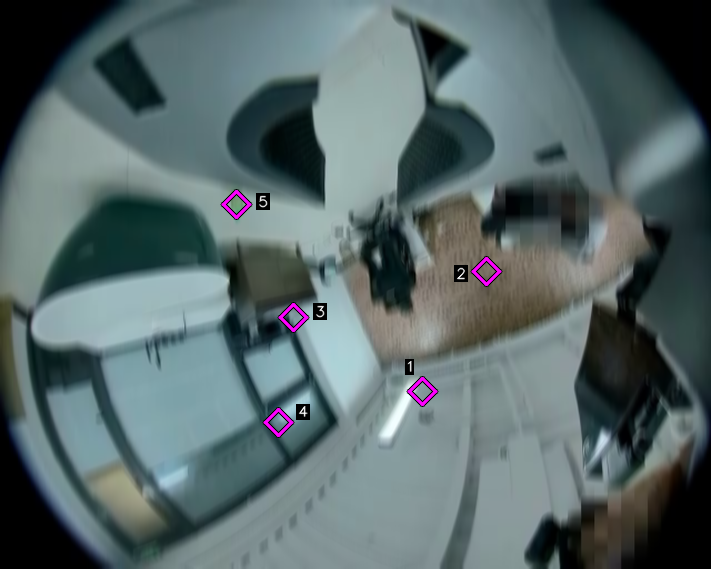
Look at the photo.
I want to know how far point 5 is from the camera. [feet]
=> 2.8
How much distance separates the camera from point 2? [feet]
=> 7.1
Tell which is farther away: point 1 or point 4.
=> point 1
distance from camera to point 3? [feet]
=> 7.8
